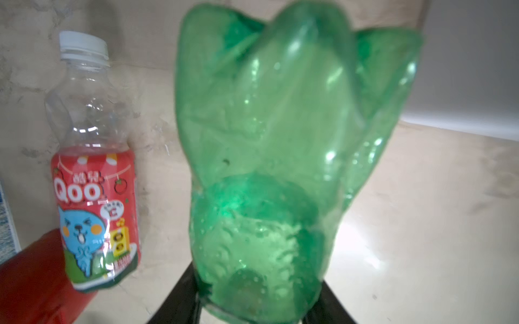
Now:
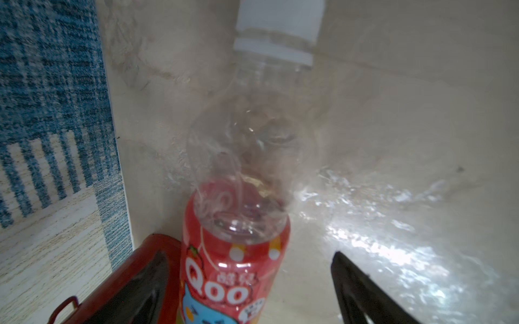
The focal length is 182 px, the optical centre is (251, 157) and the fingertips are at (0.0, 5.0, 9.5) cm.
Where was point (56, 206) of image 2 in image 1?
out of view
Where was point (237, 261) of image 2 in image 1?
[83, 164]
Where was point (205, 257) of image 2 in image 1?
[62, 169]
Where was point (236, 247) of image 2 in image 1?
[81, 157]
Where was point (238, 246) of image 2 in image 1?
[82, 156]
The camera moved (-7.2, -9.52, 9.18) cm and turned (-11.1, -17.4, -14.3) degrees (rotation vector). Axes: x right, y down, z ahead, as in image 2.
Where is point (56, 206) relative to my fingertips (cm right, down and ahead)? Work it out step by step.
Same point in image 1: out of view, so can't triangulate
Estimated depth ≈ 18.9 cm
Right of the camera ≈ -20.4 cm
Down from the camera ≈ 4.8 cm
From the fingertips = (right, down, depth) − fingertips = (-20.4, 4.8, 18.9) − (0.0, 5.0, 9.5) = (-20.4, -0.2, 9.4) cm
Between the fingers? no
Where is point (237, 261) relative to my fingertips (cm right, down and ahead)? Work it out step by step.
Same point in image 1: (83, 164)
Lens distortion: small
Corrected for the turn = (83, 164) rotated by (11.1, 17.4, 14.3) degrees = (168, 102)
Parallax in y = 102 − 261 = -159 px
Pixels from centre = 102 − 157 = -55 px
Depth = (focal length × move down − pixels from centre × move ahead) / parallax = (182 × (-9.52) − (-55) × 9.18) / (-159) = (-1732.64 − (-504.9)) / (-159) = -1227.74 / (-159) = 7.7 cm
Right of the camera ≈ -0.6 cm
Down from the camera ≈ 4.1 cm
From the fingertips = (right, down, depth) − fingertips = (-0.6, 4.1, 7.7) − (0.0, 5.0, 9.5) = (-0.6, -0.9, -1.8) cm
Between the fingers? maybe
